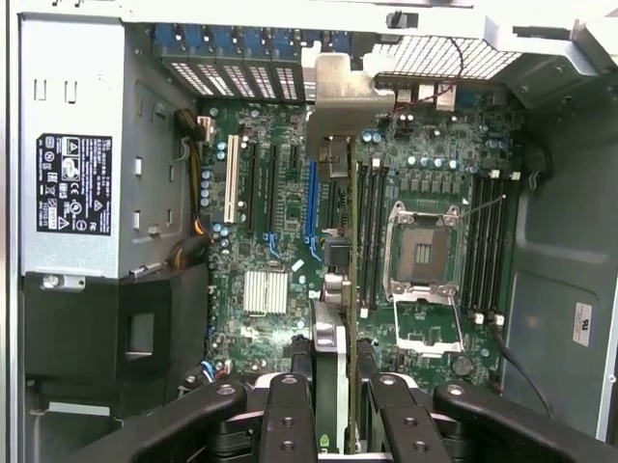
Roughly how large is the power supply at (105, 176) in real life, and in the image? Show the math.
Physical size ~ 16.4 cm
Opposite edges: (105, 24), (105, 277)
Size in pixels = 277 - 24 = 253 px
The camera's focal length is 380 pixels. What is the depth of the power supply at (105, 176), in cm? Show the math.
Distance = focal length * physical size / size in pixels = 380 * 16.4 / 253 = 24.6 cm
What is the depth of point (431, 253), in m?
0.389
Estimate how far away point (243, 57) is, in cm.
27.5
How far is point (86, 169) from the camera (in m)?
0.246
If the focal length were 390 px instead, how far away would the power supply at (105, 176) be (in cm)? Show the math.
Distance = focal length * physical size / size in pixels = 390 * 16.4 / 253 = 25.3 cm
